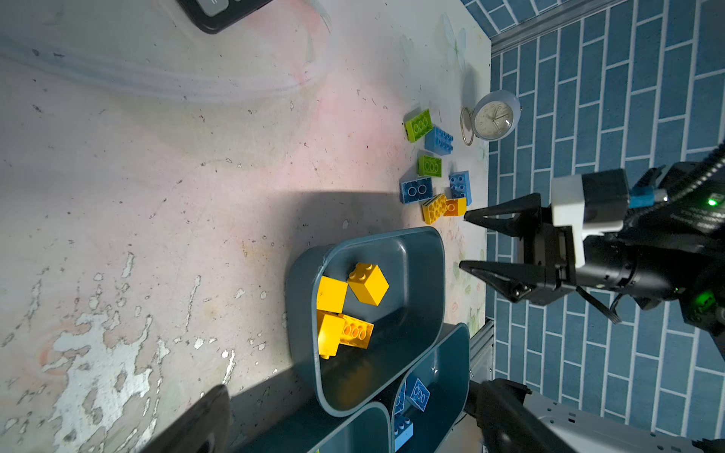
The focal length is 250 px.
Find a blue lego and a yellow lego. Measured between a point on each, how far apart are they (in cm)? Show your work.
Blue lego: pixel (416, 191), depth ~ 40.5 cm
Yellow lego: pixel (368, 284), depth ~ 30.9 cm
Difference across the image ~ 14.9 cm
Depth difference = 40.5 - 30.9 = 9.6 cm
Straight-line distance = sqrt(difference across the image**2 + depth difference**2) = sqrt(14.9**2 + 9.6**2) = 17.7 cm
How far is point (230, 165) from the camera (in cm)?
22.1
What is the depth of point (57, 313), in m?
0.157
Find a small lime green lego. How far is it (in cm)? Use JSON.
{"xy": [419, 126], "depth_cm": 40.8}
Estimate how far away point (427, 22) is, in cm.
43.0
